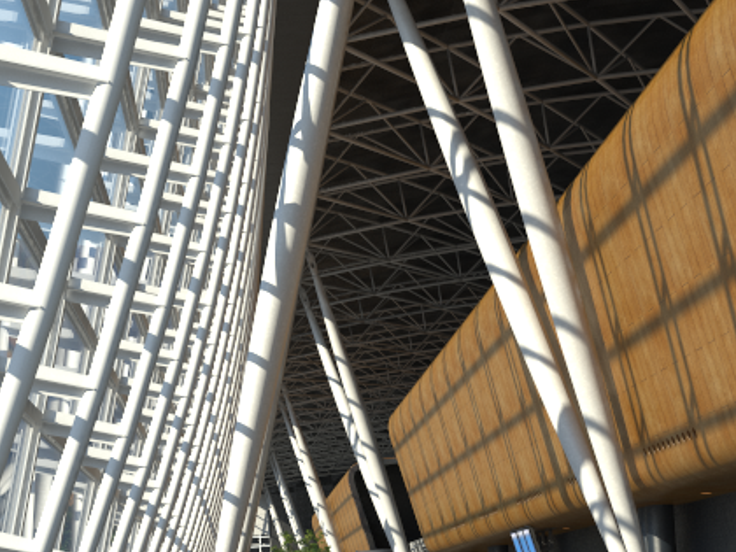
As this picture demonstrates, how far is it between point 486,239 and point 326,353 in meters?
34.0

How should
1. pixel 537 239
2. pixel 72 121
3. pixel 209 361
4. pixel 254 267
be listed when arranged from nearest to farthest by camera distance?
1. pixel 72 121
2. pixel 209 361
3. pixel 537 239
4. pixel 254 267

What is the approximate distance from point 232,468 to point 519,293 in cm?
668

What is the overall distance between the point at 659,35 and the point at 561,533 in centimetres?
1656

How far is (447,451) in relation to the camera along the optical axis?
43.7 metres

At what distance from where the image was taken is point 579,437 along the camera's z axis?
2757 cm

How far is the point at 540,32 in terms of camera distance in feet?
150

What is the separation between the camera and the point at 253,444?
25.0m

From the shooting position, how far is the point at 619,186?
74.9 ft

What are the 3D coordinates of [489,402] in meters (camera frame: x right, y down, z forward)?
(2.82, 2.90, 36.02)

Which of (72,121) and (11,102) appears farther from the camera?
(72,121)

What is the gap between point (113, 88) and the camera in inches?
301

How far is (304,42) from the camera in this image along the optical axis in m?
36.1

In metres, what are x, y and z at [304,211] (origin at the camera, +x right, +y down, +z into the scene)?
(-1.02, -0.98, 25.02)

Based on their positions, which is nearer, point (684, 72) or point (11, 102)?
point (11, 102)

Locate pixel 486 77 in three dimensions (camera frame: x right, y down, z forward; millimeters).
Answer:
(1836, -3014, 25476)

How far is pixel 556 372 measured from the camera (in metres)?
28.0

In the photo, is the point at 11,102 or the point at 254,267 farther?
the point at 254,267

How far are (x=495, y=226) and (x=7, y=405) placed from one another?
2222cm

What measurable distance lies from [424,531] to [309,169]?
3025cm

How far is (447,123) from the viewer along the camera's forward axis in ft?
98.2

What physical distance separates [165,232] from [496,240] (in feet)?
30.0

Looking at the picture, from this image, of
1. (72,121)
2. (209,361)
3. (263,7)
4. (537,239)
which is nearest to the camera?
(72,121)
